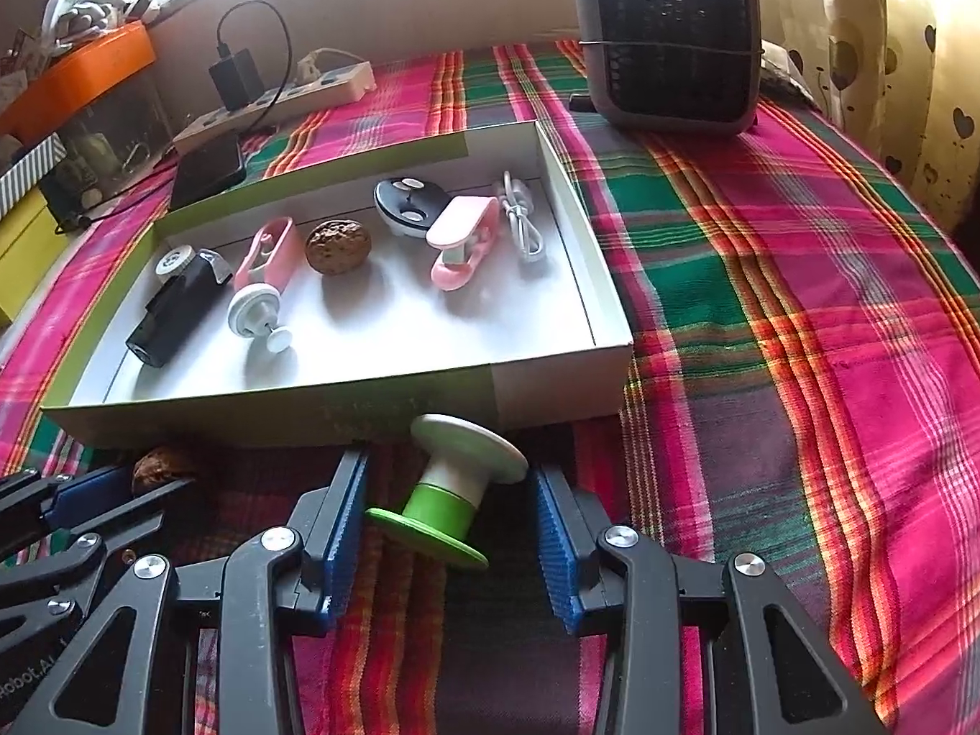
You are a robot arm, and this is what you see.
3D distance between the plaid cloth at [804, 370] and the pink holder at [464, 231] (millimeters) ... 140
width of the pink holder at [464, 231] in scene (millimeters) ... 25
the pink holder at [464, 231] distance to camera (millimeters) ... 164
